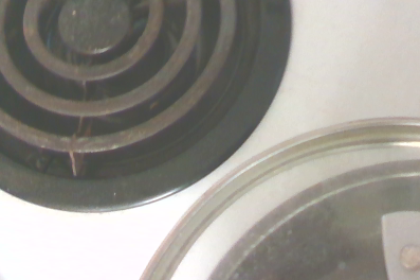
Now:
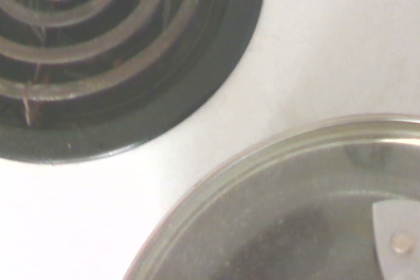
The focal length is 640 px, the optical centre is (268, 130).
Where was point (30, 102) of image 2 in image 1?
[75, 154]
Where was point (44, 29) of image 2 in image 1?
[85, 83]
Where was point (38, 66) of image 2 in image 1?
[81, 119]
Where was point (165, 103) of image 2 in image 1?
[203, 148]
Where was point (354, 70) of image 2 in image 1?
[384, 105]
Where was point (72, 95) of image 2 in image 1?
[115, 146]
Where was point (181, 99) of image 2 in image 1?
[218, 143]
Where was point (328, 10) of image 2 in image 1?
[355, 47]
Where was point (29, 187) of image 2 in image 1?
[78, 235]
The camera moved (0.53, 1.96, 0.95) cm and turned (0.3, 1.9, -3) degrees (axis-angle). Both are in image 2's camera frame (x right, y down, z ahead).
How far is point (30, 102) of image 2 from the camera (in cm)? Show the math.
Same point in image 1: (75, 154)
Lens distortion: small
With the camera's turn undone = (75, 154) rotated by (-0.3, -1.9, 3) degrees = (50, 147)
Shift in y = 147 - 102 = 45 px
Pixels from centre = 147 - 130 = 17 px
Depth = (focal length * move down - pixels from centre * move ahead) / shift = (640 * 1.96 - 17 * 0.95) / 45 = (1254.4 - 16.15) / 45 = 1238.25 / 45 = 27.5 cm
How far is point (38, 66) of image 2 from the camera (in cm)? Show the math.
Same point in image 1: (81, 119)
Lens distortion: small
With the camera's turn undone = (81, 119) rotated by (-0.3, -1.9, 3) degrees = (59, 112)
Shift in y = 112 - 66 = 46 px
Pixels from centre = 112 - 130 = -18 px
Depth = (focal length * move down - pixels from centre * move ahead) / shift = (640 * 1.96 - (-18) * 0.95) / 46 = (1254.4 - (-17.1)) / 46 = 1271.5 / 46 = 27.6 cm
